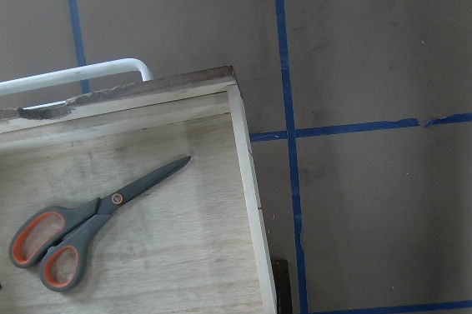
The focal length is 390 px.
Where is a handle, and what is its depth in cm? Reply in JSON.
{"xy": [62, 270], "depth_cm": 37.7}
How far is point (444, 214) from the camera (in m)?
0.48
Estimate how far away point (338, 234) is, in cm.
48.5
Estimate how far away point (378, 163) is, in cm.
47.0
